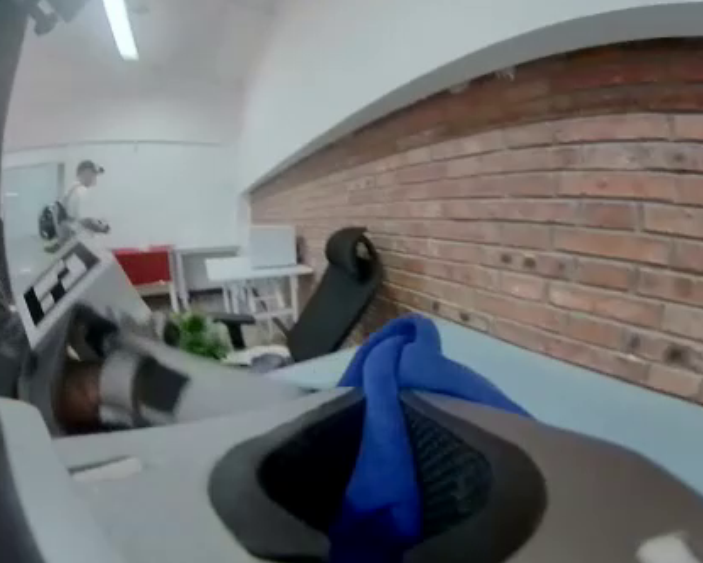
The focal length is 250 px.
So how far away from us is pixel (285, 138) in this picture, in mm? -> about 1458 mm
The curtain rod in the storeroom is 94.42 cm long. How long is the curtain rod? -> 94.42 cm
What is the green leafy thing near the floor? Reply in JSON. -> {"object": "plant"}
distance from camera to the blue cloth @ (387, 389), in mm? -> about 107 mm
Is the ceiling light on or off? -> On
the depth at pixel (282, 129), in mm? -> about 1500 mm
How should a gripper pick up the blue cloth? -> Pinch a raised fold gently
